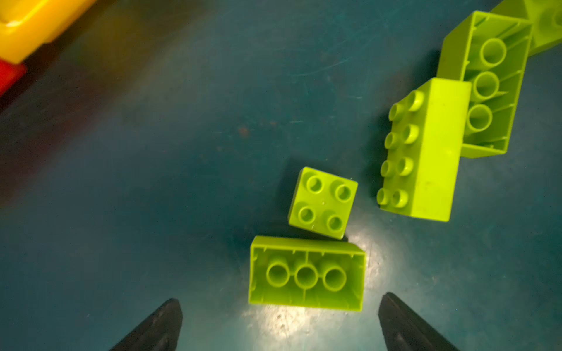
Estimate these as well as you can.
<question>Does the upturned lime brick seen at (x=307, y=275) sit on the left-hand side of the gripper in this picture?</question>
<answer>no</answer>
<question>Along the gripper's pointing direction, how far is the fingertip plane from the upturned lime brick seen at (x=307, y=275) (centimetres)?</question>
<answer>1.6 centimetres</answer>
